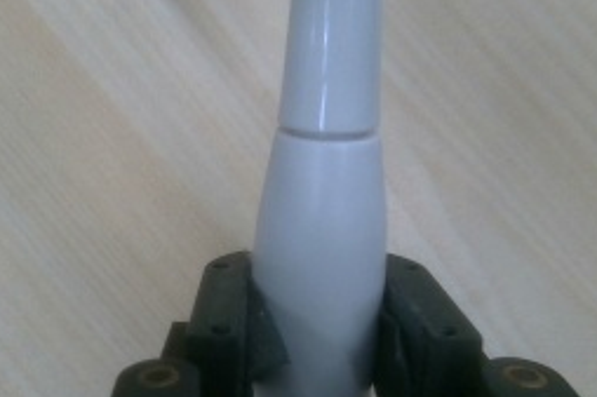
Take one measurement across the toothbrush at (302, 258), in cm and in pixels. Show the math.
True span ≈ 2.2 cm
Edges: (252, 258), (384, 258)
Span in pixels = 384 - 252 = 132 px
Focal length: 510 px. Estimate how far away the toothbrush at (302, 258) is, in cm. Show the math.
Depth = focal length × true span / span in pixels = 510 × 2.2 / 132 = 8.5 cm
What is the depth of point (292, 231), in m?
0.082
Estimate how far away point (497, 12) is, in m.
0.163
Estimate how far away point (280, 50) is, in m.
0.162
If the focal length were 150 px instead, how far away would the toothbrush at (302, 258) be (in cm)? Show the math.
Depth = focal length × true span / span in pixels = 150 × 2.2 / 132 = 2.5 cm
